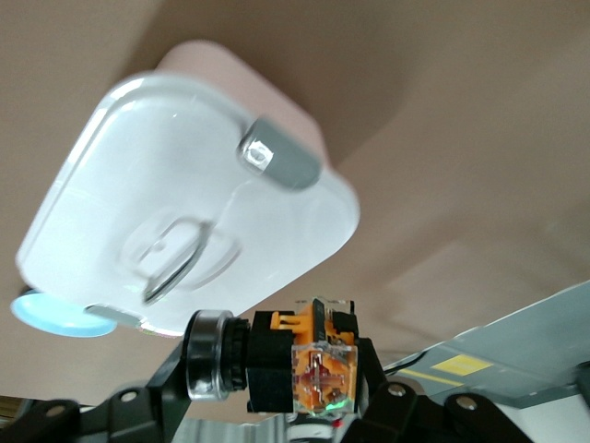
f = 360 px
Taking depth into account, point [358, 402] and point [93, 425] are 3.5 inches apart.
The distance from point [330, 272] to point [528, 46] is 17.0 inches.
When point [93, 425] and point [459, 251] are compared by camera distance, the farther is point [459, 251].
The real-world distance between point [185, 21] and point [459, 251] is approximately 21.0 inches.
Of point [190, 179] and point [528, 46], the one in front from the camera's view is point [190, 179].
